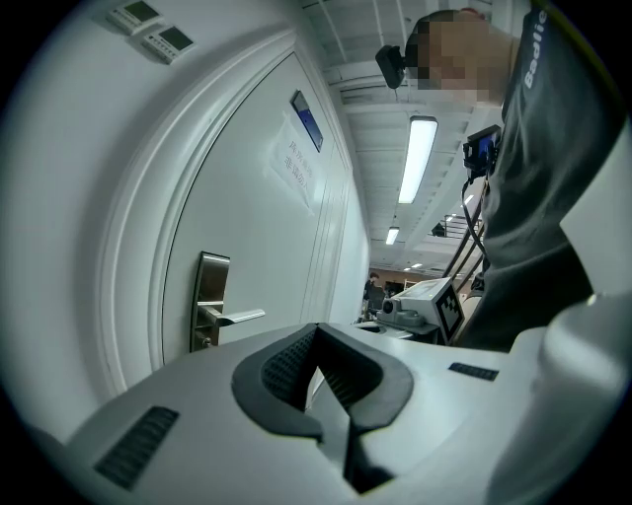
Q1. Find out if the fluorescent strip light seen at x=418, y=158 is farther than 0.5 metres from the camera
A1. Yep.

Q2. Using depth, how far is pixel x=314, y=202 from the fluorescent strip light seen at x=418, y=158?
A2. 1.09 metres.

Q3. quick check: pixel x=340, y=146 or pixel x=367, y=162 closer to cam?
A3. Pixel x=340, y=146.

